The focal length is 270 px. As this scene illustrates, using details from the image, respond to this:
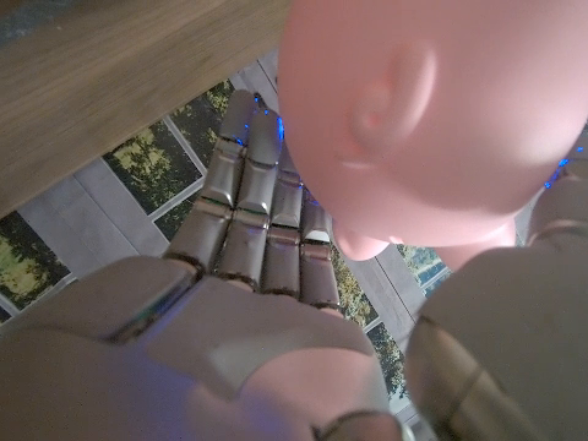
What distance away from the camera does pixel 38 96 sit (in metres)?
0.280

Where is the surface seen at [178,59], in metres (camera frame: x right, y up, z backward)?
(-0.131, 0.172, -0.344)

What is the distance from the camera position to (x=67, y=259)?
493 mm

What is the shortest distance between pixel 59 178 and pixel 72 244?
101 millimetres

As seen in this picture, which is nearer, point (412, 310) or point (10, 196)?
point (10, 196)

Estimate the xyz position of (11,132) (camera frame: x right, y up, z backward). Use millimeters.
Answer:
(-268, 77, -304)

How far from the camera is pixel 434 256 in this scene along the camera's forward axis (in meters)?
0.518

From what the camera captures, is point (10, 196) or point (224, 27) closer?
point (224, 27)

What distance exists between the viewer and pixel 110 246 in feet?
1.611

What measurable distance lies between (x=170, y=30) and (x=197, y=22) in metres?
0.030

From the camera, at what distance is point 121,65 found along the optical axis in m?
0.303

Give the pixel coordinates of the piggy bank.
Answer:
[446, 123]

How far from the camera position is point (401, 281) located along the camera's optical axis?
1.726 feet

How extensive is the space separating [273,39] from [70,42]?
26.6 centimetres

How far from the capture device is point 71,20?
0.229m

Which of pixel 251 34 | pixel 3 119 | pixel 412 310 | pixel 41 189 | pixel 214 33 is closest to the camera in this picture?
pixel 3 119

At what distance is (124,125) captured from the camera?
41.6 centimetres

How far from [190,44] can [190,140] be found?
0.167 meters
